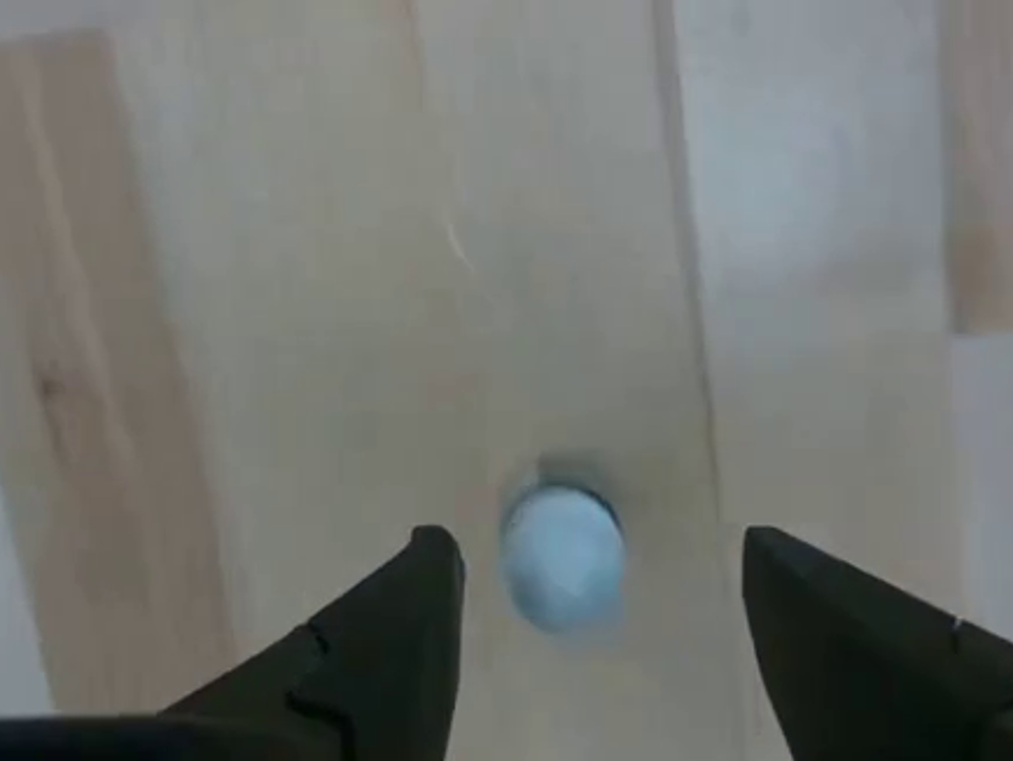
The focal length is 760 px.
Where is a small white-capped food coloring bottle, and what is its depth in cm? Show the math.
Pixel: (561, 556)
Endpoints: (500, 554), (626, 554)
Size in the image = 626 − 500 = 126 px
True size ≈ 1.9 cm
Distance from the camera = focal length × true size / size in the image = 760 × 1.9 / 126 = 11.5 cm
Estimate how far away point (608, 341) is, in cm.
13.7
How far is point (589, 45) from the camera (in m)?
0.13
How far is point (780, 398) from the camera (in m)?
0.14
